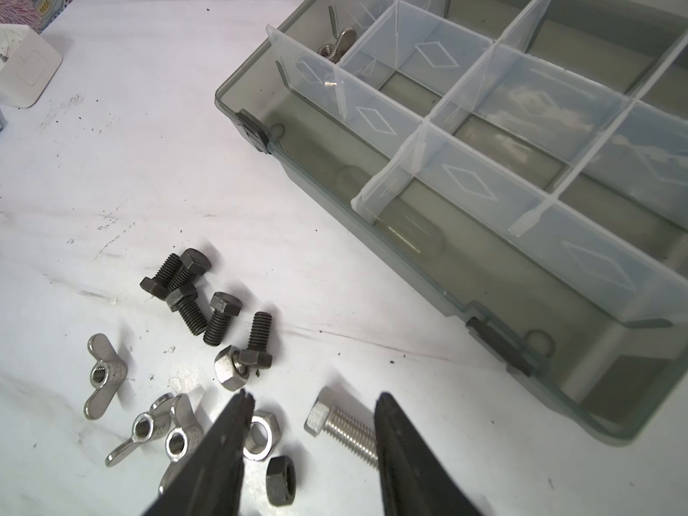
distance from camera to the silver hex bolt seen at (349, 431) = 17.2 cm
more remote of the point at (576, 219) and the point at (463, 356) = the point at (463, 356)
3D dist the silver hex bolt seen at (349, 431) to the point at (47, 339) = 27.4 cm
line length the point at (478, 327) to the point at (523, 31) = 18.7 cm
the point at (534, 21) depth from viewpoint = 20.4 cm
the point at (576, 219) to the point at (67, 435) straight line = 36.1 cm
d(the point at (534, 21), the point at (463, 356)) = 21.2 cm
